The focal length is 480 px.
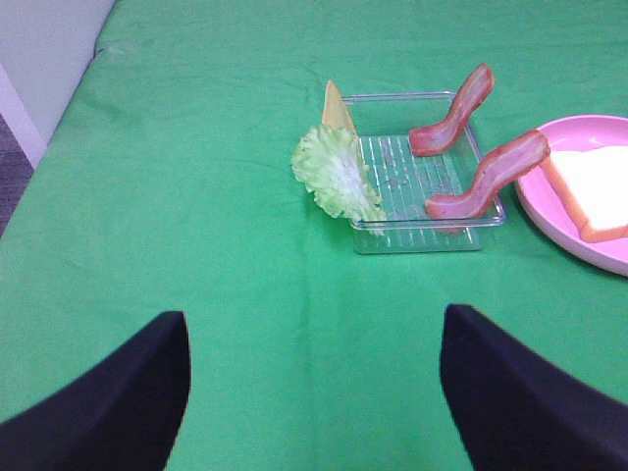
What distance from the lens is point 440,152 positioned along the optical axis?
539mm

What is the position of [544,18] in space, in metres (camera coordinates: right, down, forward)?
(0.359, -0.303, 0.756)

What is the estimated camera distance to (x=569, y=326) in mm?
401

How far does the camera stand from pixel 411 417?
0.353 m

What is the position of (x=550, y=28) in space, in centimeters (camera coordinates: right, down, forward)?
(35.9, -27.8, 73.4)

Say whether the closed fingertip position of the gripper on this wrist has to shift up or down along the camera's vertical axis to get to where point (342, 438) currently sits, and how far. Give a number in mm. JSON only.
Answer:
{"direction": "down", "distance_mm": 127}

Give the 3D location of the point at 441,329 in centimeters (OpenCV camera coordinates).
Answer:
(10.6, 9.5, 39.9)

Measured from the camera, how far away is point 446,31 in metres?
0.734

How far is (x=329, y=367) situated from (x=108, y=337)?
182 mm

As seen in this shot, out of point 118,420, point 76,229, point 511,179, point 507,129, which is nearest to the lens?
point 118,420

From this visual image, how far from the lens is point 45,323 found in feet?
1.340

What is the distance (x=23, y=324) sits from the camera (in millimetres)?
408

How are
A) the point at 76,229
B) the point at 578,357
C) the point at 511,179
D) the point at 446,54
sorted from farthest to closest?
the point at 446,54, the point at 76,229, the point at 511,179, the point at 578,357

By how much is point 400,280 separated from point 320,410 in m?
0.135

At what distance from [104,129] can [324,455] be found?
0.446 metres

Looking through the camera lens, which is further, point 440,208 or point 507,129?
point 507,129

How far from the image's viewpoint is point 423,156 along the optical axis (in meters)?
0.541

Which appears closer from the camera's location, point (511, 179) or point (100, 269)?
point (511, 179)

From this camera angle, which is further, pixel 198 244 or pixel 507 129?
pixel 507 129

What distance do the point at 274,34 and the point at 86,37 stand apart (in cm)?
26.7

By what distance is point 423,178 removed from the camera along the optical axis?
0.519 metres

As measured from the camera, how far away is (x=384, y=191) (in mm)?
505

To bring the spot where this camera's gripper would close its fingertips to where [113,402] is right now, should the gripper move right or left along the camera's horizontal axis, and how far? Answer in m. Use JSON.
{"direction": "left", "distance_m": 0.032}

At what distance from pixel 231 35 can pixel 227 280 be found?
0.445m

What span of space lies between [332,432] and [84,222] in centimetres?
31.3

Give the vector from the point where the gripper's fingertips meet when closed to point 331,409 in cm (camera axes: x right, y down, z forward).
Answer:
(1.4, 11.2, 23.7)

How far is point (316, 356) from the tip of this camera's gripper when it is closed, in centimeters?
27.7
